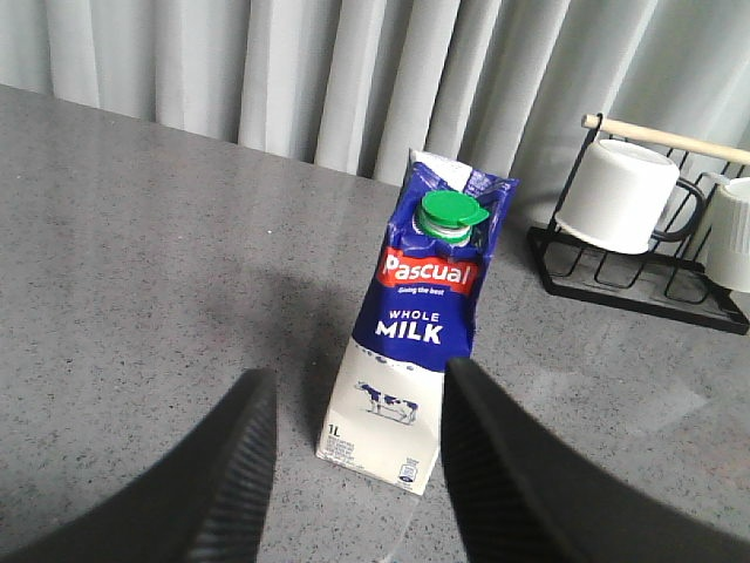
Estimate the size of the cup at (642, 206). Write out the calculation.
Real size: about 12.5 cm
Edges: (575, 175), (692, 230)
Apparent size = sqrt((692 - 575)^2 + (230 - 175)^2) = 129 px
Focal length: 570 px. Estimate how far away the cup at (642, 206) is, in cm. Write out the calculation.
Distance = focal length * real size / apparent size = 570 * 12.5 / 129 = 55.2 cm
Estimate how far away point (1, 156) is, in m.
0.619
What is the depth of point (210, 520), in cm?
7.1
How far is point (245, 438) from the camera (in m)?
0.089
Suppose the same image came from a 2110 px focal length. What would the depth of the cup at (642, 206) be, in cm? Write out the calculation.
Distance = focal length * real size / apparent size = 2110 * 12.5 / 129 = 204.5 cm
